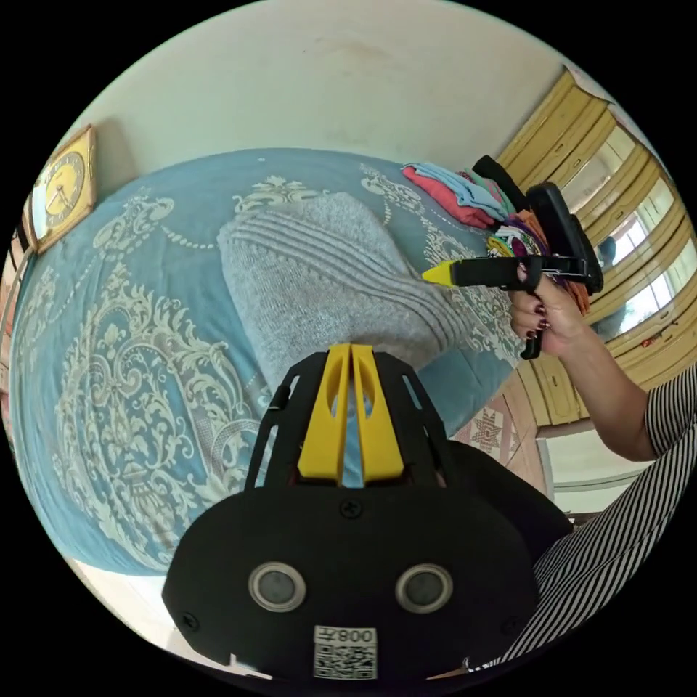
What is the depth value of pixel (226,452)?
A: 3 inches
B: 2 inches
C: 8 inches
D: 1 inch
C
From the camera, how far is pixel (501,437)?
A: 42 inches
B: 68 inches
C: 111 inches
A
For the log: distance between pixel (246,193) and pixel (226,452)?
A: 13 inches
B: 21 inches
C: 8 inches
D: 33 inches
B
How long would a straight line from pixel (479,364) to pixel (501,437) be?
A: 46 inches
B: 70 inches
A
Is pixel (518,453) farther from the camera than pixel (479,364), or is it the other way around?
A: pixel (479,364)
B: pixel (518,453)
B
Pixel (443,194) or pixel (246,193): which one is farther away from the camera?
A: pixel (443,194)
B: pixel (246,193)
A
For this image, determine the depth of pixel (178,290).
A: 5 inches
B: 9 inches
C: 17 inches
B
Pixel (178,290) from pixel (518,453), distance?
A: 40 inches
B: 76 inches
B
